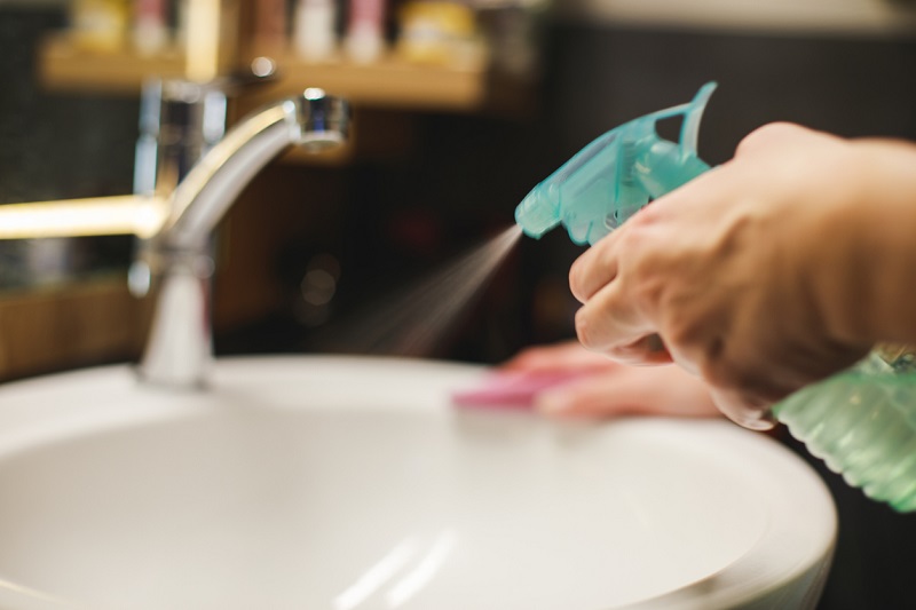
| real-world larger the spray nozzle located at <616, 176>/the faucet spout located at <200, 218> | faucet spout |
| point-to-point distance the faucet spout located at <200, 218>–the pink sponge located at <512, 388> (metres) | 0.216 |
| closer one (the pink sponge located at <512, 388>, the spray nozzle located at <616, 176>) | spray nozzle |
